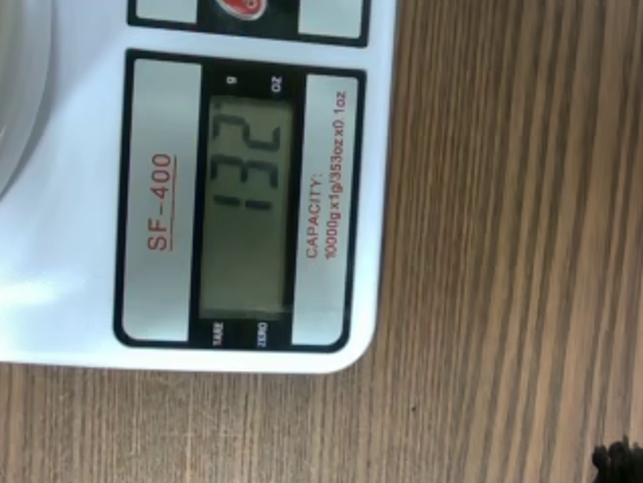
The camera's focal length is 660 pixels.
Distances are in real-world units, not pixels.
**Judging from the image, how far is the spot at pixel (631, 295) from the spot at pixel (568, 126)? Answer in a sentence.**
The spot at pixel (631, 295) and the spot at pixel (568, 126) are 4.9 cm apart.

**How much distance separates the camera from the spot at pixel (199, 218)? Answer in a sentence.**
From the lens, the spot at pixel (199, 218) is about 15.3 cm away.

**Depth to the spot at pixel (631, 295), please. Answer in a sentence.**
The spot at pixel (631, 295) appears at a camera distance of 18.0 cm.

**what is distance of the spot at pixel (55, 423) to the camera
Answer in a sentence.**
The spot at pixel (55, 423) lies at roughly 17.5 cm from the camera.

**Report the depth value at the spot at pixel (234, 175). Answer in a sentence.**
The picture puts the spot at pixel (234, 175) at a depth of 15.3 cm.

